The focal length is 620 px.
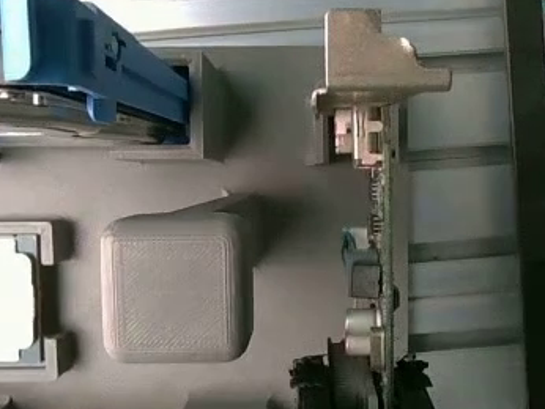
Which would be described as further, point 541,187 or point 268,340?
point 268,340

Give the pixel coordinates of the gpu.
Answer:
[385,230]

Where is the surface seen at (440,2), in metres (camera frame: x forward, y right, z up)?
(0.255, 0.071, 0.085)

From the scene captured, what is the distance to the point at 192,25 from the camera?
264mm

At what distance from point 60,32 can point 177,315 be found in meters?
0.056

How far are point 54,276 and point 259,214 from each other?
0.090 metres

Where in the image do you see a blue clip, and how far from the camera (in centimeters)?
[82, 57], 11.6 centimeters

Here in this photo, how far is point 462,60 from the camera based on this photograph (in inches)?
10.09

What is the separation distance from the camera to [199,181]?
264mm

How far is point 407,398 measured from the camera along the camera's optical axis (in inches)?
5.14

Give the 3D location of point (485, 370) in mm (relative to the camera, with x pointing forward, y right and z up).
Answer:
(263, 93, -73)

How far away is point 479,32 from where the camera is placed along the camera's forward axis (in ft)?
0.836

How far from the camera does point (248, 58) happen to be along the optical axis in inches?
10.21

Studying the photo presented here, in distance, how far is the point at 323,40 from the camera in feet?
0.850

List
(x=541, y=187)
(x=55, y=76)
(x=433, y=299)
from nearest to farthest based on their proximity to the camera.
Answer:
(x=55, y=76)
(x=541, y=187)
(x=433, y=299)

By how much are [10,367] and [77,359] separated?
26mm

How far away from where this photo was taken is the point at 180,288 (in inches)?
4.83

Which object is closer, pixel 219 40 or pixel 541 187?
pixel 541 187

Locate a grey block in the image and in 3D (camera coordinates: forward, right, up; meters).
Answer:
[178, 283], at (0.123, -0.018, -0.015)

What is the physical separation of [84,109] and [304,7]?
14.9 cm
